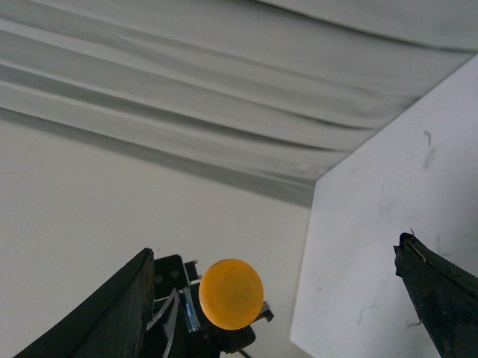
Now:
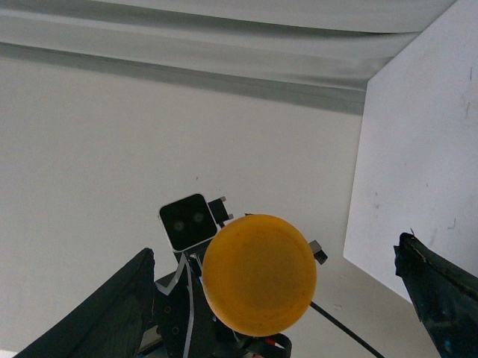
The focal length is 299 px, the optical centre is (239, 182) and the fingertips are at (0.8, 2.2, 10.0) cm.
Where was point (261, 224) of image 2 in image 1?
[235, 263]
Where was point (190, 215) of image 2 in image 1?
[168, 271]
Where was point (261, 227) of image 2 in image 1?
[235, 265]
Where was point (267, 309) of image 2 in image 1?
[234, 312]
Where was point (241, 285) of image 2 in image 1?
[222, 296]
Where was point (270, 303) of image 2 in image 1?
[237, 309]
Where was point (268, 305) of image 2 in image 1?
[235, 310]
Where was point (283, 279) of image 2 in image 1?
[245, 296]
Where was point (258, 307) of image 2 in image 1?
[230, 310]
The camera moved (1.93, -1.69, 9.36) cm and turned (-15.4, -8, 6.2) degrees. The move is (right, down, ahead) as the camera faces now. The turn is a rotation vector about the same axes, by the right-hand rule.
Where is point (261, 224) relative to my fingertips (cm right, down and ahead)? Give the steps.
In image 1: (235, 263)
Lens distortion: small
Without the rotation = (235, 263) rotated by (15.4, 8, -6.2) degrees = (281, 179)
Parallax in y = 179 − 224 = -45 px
Pixels from centre = 179 − 182 = -3 px
Depth = (focal length × move down − pixels from centre × move ahead) / parallax = (299 × (-1.69) − (-3) × 9.36) / (-45) = (-505.31 − (-28.08)) / (-45) = -477.23 / (-45) = 10.6 cm
Right of the camera = (x − centre x) × depth / focal length = (261 − 239) × 10.6 / 299 = 0.8 cm
Down from the camera = (y − centre y) × depth / focal length = (224 − 182) × 10.6 / 299 = 1.5 cm
Offset = (right, down, depth) − fingertips = (0.8, 1.5, 10.6) − (0.8, 2.2, 10.0) = (0.0, -0.7, 0.6) cm
Between the fingers? maybe
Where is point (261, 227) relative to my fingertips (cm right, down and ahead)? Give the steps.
In image 1: (235, 265)
Lens distortion: small
Without the rotation = (235, 265) rotated by (15.4, 8, -6.2) degrees = (281, 181)
Parallax in y = 181 − 227 = -46 px
Pixels from centre = 181 − 182 = -1 px
Depth = (focal length × move down − pixels from centre × move ahead) / parallax = (299 × (-1.69) − (-1) × 9.36) / (-46) = (-505.31 − (-9.36)) / (-46) = -495.95 / (-46) = 10.8 cm
Right of the camera = (x − centre x) × depth / focal length = (261 − 239) × 10.8 / 299 = 0.8 cm
Down from the camera = (y − centre y) × depth / focal length = (227 − 182) × 10.8 / 299 = 1.6 cm
Offset = (right, down, depth) − fingertips = (0.8, 1.6, 10.8) − (0.8, 2.2, 10.0) = (0.0, -0.6, 0.8) cm
Between the fingers? maybe
